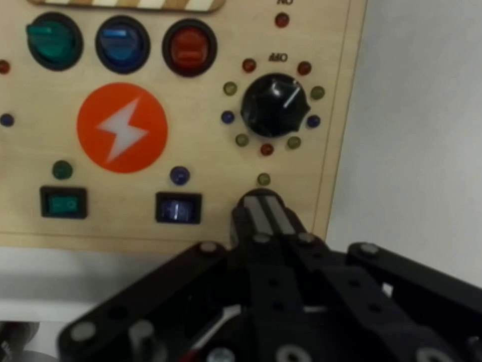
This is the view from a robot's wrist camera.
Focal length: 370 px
Edge to edge, how wide is the black dial?
(A) 68 millimetres
(B) 26 millimetres
(C) 42 millimetres
-> B
The green rocker switch near <64, 203> is how far from the camera?
(A) 501 millimetres
(B) 290 millimetres
(C) 864 millimetres
(D) 168 millimetres
-> D
Which one's nearer, the blue rocker switch near <178, 208> or the black dial?
(A) the black dial
(B) the blue rocker switch
-> A
